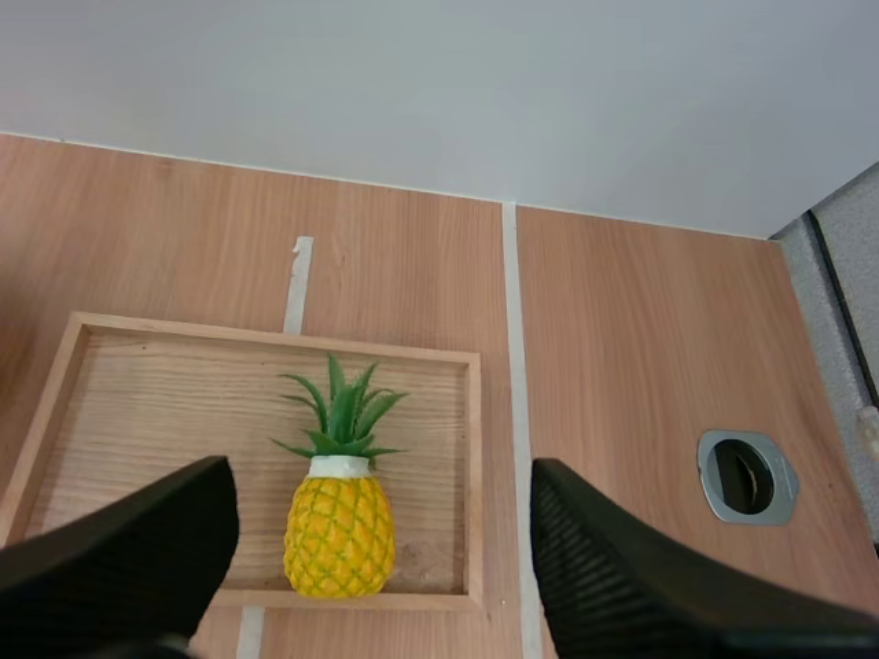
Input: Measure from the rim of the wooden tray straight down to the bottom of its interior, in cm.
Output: 1.5
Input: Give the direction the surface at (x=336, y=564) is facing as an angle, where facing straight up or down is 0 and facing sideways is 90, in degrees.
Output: 13
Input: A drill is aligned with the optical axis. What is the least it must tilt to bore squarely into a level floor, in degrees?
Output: 27
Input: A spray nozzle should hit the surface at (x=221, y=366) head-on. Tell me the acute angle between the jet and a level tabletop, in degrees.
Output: 89
